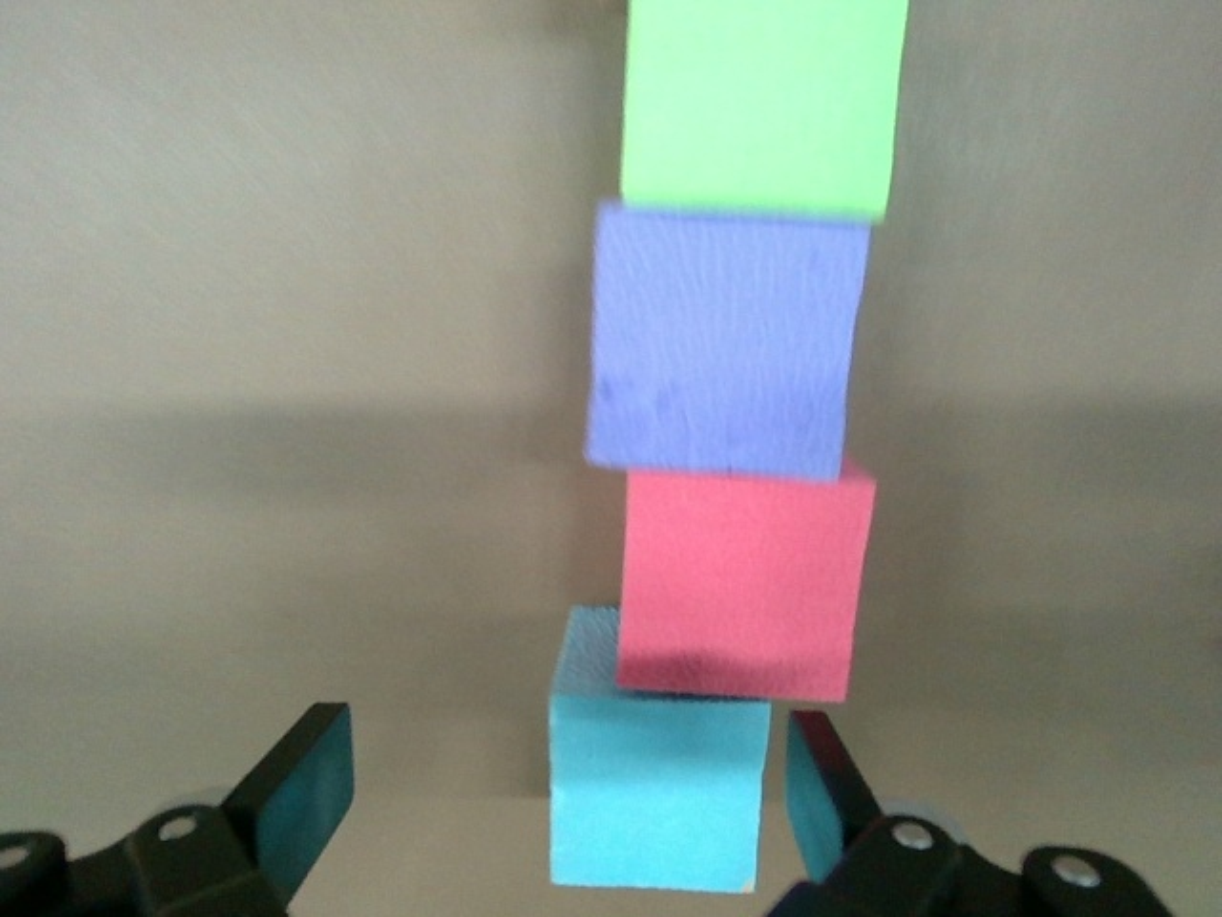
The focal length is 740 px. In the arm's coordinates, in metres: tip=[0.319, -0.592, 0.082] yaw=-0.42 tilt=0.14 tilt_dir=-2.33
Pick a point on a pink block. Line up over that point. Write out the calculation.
Pink block: pixel (739, 564)
Where the gripper would land: (598, 593)
Error right in the picture ≈ 0.040 m
Error up in the picture ≈ 0.034 m
Picture right, in the arm's axes = (cos(yaw), sin(yaw)) = (cos(-0.42), sin(-0.42)) = (0.913, -0.408)
Picture up, in the arm's axes = (-sin(yaw), cos(yaw)) = (0.408, 0.913)
Move = error right × picture right + error up × picture up = 0.040 × (0.913, -0.408) + 0.034 × (0.408, 0.913) = (0.050, 0.015) m
Goal = tip + move = (0.319, -0.592) + (0.050, 0.015) = (0.369, -0.577) m
Distance to move = √(0.050² + 0.015²) = 0.052 m
Already lined up (within 0.02 m)? 0.052 ≥ 0.02, so no
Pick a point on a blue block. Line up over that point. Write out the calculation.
Blue block: pixel (655, 772)
Where the gripper would land: (598, 593)
Error right in the picture ≈ 0.019 m
Error up in the picture ≈ -0.028 m
Picture right, in the arm's axes = (cos(yaw), sin(yaw)) = (cos(-0.42), sin(-0.42)) = (0.913, -0.408)
Picture up, in the arm's axes = (-sin(yaw), cos(yaw)) = (0.408, 0.913)
Move = error right × picture right + error up × picture up = 0.019 × (0.913, -0.408) + (-0.028) × (0.408, 0.913) = (0.006, -0.033) m
Goal = tip + move = (0.319, -0.592) + (0.006, -0.033) = (0.325, -0.625) m
Distance to move = √(0.006² + (-0.033)²) = 0.034 m
Already lined up (within 0.02 m)? 0.034 ≥ 0.02, so no
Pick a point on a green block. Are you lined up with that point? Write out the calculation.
Green block: pixel (757, 100)
Where the gripper would land: (598, 593)
Error right in the picture ≈ 0.042 m
Error up in the picture ≈ 0.138 m
Picture right, in the arm's axes = (cos(yaw), sin(yaw)) = (cos(-0.42), sin(-0.42)) = (0.913, -0.408)
Picture up, in the arm's axes = (-sin(yaw), cos(yaw)) = (0.408, 0.913)
Move = error right × picture right + error up × picture up = 0.042 × (0.913, -0.408) + 0.138 × (0.408, 0.913) = (0.095, 0.109) m
Goal = tip + move = (0.319, -0.592) + (0.095, 0.109) = (0.414, -0.483) m
Distance to move = √(0.095² + 0.109²) = 0.145 m
Lined up (within 0.02 m)? 0.145 ≥ 0.02, so no
